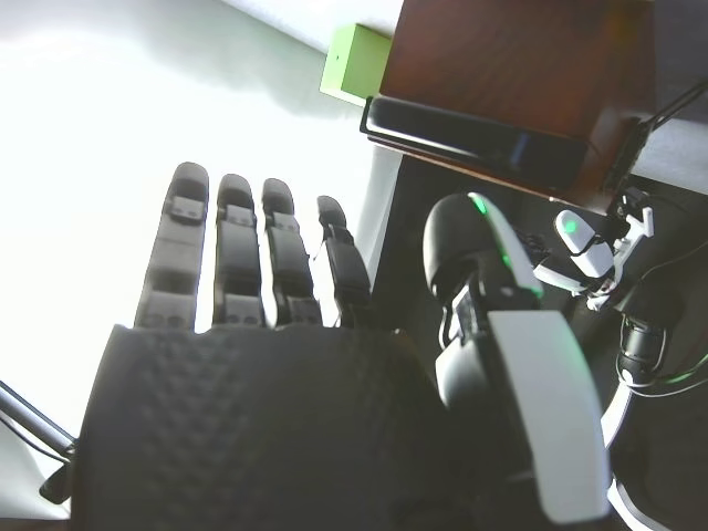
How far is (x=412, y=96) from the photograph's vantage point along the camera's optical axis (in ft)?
0.680

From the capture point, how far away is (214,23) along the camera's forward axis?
38.8 centimetres

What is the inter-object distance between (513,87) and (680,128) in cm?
24.4

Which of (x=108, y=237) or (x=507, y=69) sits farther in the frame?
(x=108, y=237)

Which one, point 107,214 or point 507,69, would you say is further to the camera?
point 107,214

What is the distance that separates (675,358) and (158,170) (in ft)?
3.053

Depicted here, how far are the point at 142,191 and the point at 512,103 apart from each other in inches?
17.39

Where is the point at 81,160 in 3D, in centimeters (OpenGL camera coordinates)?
(-32.4, 14.7, -39.9)

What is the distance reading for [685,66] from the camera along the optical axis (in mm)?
189

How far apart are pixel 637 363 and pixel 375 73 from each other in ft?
2.233

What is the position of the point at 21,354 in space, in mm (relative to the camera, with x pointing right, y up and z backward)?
(-444, -92, -442)

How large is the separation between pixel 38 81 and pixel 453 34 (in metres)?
0.433

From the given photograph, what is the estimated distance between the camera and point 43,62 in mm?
346

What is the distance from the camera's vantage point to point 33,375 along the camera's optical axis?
451 millimetres

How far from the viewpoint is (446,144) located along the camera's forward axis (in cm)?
17.4

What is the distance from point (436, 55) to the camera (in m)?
0.197

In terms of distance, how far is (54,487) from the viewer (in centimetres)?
35.2

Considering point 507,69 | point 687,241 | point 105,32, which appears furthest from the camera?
point 687,241

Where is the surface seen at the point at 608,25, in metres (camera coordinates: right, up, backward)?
(0.117, 0.119, -0.152)

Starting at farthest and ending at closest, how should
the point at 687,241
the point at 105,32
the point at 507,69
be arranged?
the point at 687,241 → the point at 105,32 → the point at 507,69

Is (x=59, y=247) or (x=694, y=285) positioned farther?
(x=694, y=285)

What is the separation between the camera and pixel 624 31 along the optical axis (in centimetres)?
15.1

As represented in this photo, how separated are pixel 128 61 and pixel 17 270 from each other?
28.8cm
